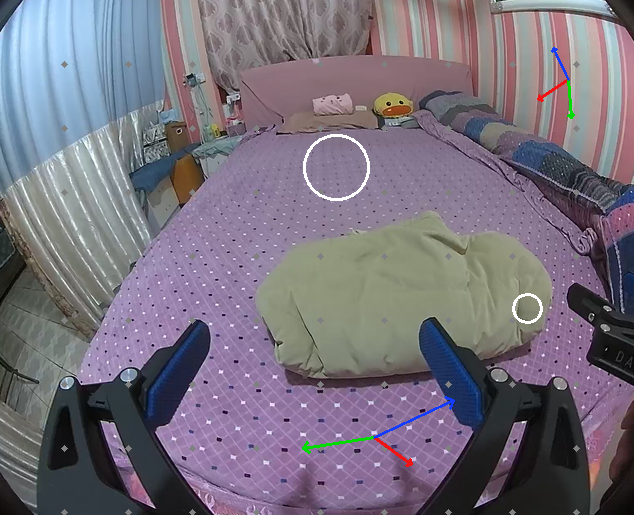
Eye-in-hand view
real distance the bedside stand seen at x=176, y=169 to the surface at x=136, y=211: 51 cm.
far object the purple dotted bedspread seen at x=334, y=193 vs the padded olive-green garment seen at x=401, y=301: The purple dotted bedspread.
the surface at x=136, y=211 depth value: 133 cm.
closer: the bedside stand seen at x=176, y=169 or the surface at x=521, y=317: The surface at x=521, y=317.
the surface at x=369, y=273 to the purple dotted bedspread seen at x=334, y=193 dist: 50 cm.
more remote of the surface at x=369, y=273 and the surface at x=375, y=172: The surface at x=375, y=172.
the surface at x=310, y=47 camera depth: 143 cm.
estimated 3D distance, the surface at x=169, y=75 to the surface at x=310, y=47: 124 cm.
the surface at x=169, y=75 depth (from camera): 152 cm.
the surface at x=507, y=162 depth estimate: 79 cm.
